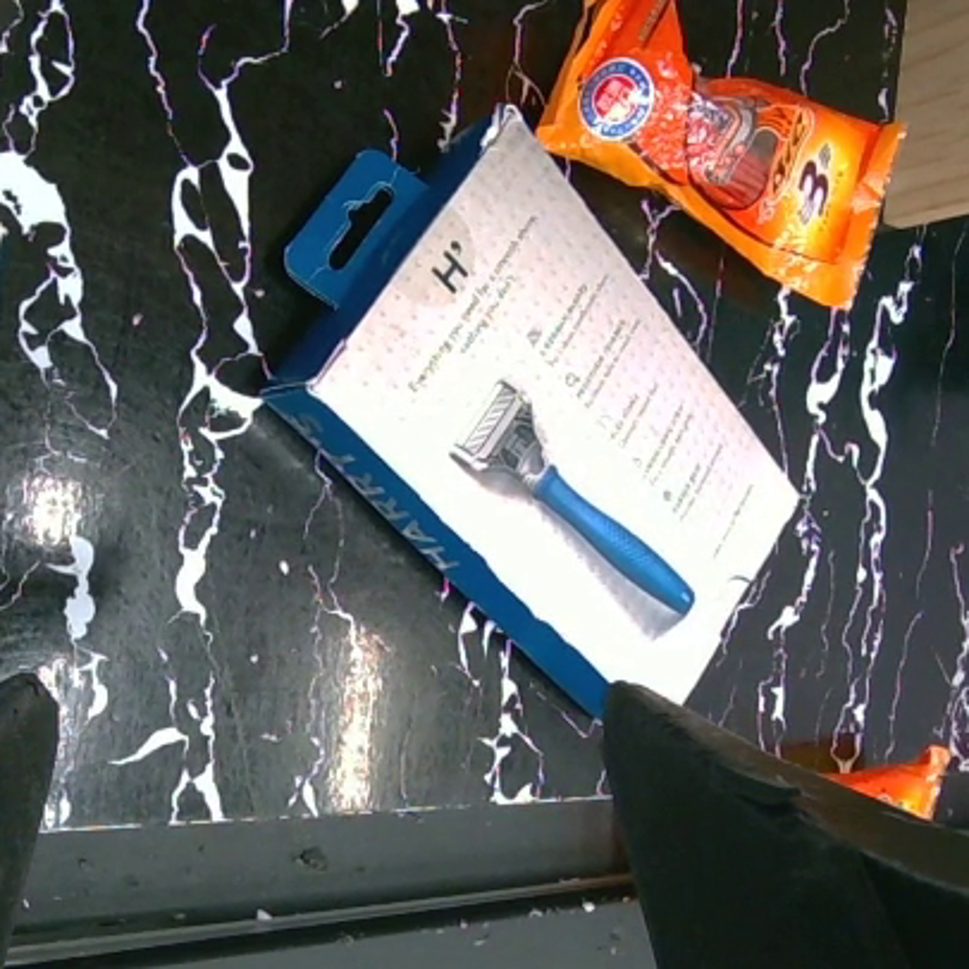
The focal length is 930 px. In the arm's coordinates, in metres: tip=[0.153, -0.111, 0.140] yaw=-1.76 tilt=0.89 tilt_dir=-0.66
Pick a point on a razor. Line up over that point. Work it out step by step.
Razor: at (504, 447)
Going straight down, the gripper lands at: (107, 604)
Offset right in the image ~ 0.113 m
Offset up in the image ~ 0.047 m
Image right, in the arm's axes = (cos(yaw), sin(yaw)) = (cos(-1.76), sin(-1.76)) = (-0.188, -0.982)
Image up, in the arm's axes = (-sin(yaw), cos(yaw)) = (0.982, -0.188)
Move = offset right * image right + offset up * image up = 0.113 * (-0.188, -0.982) + 0.047 * (0.982, -0.188) = (0.025, -0.120) m
Goal = tip + move = (0.153, -0.111) + (0.025, -0.120) = (0.178, -0.231) m
Distance to move = sqrt(0.025**2 + (-0.120)**2) = 0.123 m
Lined up to begin with (within 0.02 m)? 0.123 >= 0.02, so no
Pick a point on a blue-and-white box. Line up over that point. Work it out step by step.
Blue-and-white box: at (490, 285)
Going straight down, the gripper lands at: (107, 604)
Offset right in the image ~ 0.107 m
Offset up in the image ~ 0.095 m
Image right, in the arm's axes = (cos(yaw), sin(yaw)) = (cos(-1.76), sin(-1.76)) = (-0.188, -0.982)
Image up, in the arm's axes = (-sin(yaw), cos(yaw)) = (0.982, -0.188)
Move = offset right * image right + offset up * image up = 0.107 * (-0.188, -0.982) + 0.095 * (0.982, -0.188) = (0.073, -0.123) m
Goal = tip + move = (0.153, -0.111) + (0.073, -0.123) = (0.226, -0.234) m
Distance to move = sqrt(0.073**2 + (-0.123)**2) = 0.143 m
Lined up to begin with (within 0.02 m)? 0.143 >= 0.02, so no
